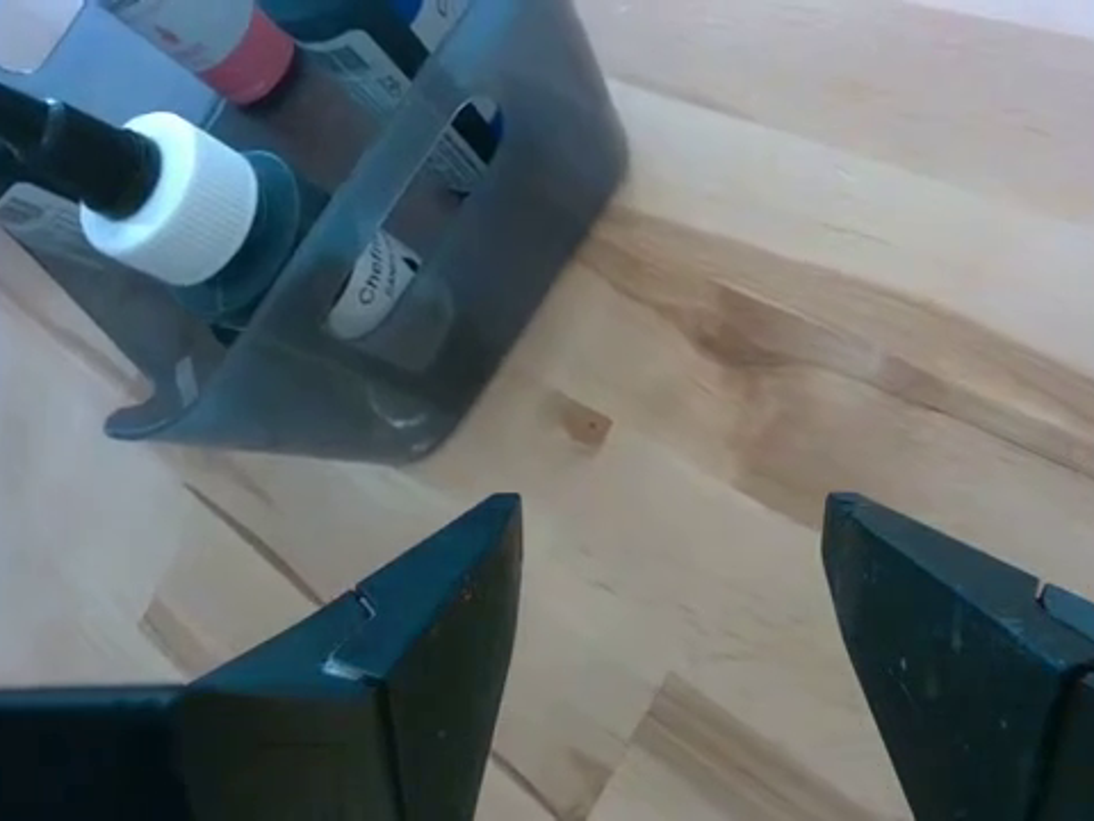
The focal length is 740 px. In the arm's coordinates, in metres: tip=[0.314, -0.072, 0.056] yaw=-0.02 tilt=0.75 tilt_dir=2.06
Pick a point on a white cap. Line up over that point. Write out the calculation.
White cap: at (178, 240)
Going straight down, the gripper lands at: (790, 564)
Gap right in the image ≈ -0.097 m
Gap up in the image ≈ 0.059 m
Image right, in the arm's axes = (cos(yaw), sin(yaw)) = (cos(-0.02), sin(-0.02)) = (1.000, -0.020)
Image up, in the arm's axes = (-sin(yaw), cos(yaw)) = (0.020, 1.000)
Move = gap right · image right + gap up · image up = -0.097 · (1.000, -0.020) + 0.059 · (0.020, 1.000) = (-0.096, 0.061) m
Goal = tip + move = (0.314, -0.072) + (-0.096, 0.061) = (0.218, -0.011) m
Length of the move = √((-0.096)² + 0.061²) = 0.114 m
Already lined up (within 0.02 m)? 0.114 ≥ 0.02, so no
